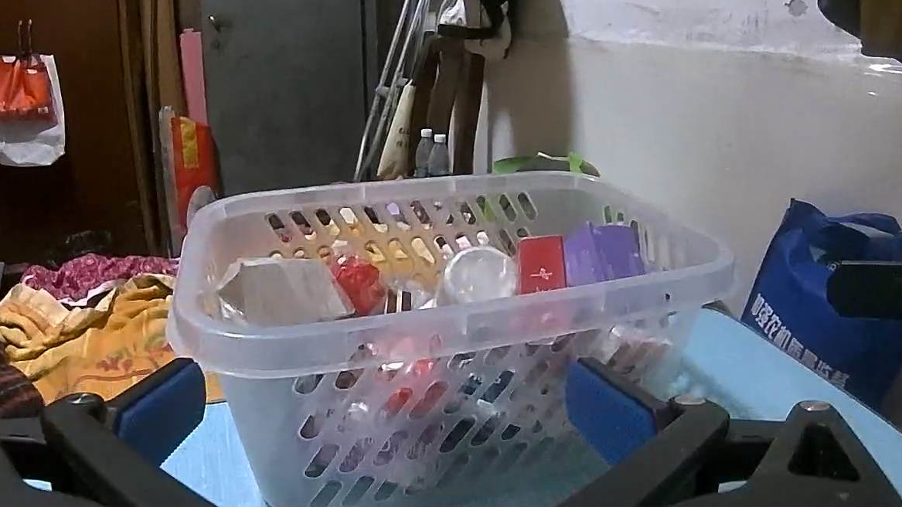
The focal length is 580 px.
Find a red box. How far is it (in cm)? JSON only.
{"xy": [541, 264], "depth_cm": 27.6}
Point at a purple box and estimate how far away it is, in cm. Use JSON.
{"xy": [604, 249], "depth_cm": 30.2}
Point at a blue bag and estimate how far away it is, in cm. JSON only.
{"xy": [817, 303], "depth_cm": 55.6}
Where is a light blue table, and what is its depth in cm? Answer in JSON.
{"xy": [763, 372], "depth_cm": 37.1}
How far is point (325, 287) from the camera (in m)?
0.325
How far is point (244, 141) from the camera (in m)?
2.568
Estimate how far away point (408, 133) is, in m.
1.844
